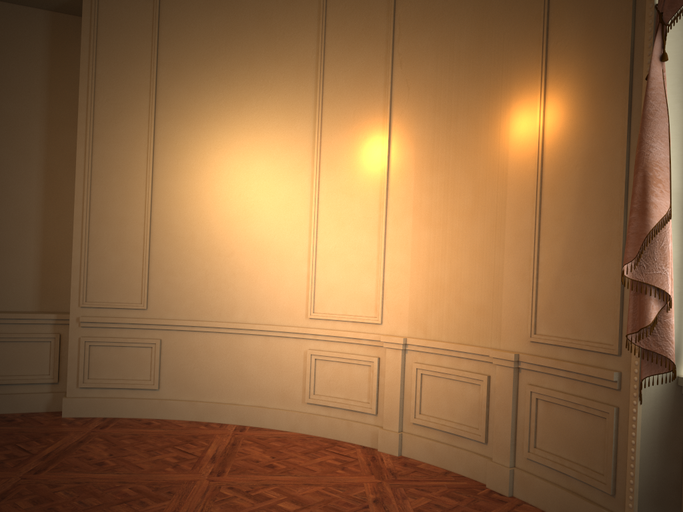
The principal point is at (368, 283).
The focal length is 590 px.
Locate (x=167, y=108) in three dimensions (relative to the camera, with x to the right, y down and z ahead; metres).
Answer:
(-1.80, -1.56, 5.28)

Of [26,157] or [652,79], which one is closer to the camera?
[652,79]

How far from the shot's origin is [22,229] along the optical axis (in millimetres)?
5510

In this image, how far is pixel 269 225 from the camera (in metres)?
5.13

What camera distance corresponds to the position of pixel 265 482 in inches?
147

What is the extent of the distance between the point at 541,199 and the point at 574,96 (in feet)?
2.01

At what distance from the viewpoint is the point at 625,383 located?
296 cm

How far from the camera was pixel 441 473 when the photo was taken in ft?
13.3

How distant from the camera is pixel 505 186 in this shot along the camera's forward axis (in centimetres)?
385

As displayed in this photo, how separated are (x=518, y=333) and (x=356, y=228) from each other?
167 cm

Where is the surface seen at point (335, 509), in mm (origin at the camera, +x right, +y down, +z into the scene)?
(-186, 1276, 3342)

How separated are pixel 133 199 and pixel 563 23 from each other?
12.4 ft

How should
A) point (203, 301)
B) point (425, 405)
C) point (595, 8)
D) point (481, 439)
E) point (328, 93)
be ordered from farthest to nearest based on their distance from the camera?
point (203, 301), point (328, 93), point (425, 405), point (481, 439), point (595, 8)

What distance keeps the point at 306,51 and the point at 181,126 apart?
131 centimetres

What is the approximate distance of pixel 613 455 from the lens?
2.99 m

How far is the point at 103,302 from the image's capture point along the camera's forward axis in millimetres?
5250

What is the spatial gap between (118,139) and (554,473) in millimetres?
4465

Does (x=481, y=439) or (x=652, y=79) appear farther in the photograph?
(x=481, y=439)

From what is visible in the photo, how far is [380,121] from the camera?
15.4ft

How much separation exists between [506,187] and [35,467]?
3560mm

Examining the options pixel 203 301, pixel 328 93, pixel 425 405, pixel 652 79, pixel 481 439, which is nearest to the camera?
pixel 652 79

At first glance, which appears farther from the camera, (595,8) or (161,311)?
(161,311)

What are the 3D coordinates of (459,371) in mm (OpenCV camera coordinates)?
(624, 606, 4084)
